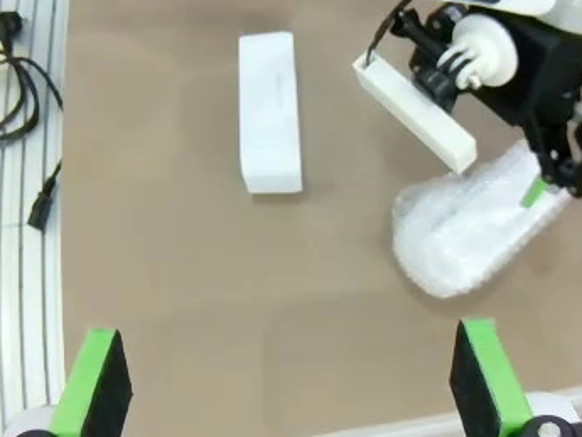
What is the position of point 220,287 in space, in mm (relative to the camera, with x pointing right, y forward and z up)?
(-61, 533, -60)

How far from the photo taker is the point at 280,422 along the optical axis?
497 mm

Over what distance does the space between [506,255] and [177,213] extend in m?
0.29

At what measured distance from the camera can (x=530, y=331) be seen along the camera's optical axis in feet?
1.66

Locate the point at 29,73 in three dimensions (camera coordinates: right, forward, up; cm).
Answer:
(-33.9, 73.5, 18.3)

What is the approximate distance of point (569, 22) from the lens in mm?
296

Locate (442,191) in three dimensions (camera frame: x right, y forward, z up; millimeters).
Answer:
(118, 470, 20)

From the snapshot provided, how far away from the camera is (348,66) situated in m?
0.59

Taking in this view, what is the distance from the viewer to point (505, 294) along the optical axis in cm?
51.7

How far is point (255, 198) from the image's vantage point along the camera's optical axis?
1.815ft

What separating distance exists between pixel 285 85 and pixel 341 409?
0.27 meters

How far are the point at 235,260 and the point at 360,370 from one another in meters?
0.14

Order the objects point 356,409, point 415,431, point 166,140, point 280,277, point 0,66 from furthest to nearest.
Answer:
1. point 0,66
2. point 166,140
3. point 280,277
4. point 356,409
5. point 415,431

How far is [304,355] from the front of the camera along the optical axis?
513 millimetres

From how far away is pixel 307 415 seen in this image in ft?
1.63

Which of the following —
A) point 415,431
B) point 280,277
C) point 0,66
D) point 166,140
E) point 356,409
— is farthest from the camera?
point 0,66

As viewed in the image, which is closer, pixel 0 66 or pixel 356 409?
pixel 356 409

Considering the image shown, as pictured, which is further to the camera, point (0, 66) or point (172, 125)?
point (0, 66)

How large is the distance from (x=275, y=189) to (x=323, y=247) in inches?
2.58

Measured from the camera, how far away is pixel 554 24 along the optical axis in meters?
0.30

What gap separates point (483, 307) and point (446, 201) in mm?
117

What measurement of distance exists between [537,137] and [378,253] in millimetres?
204

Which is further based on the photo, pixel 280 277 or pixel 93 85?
pixel 93 85
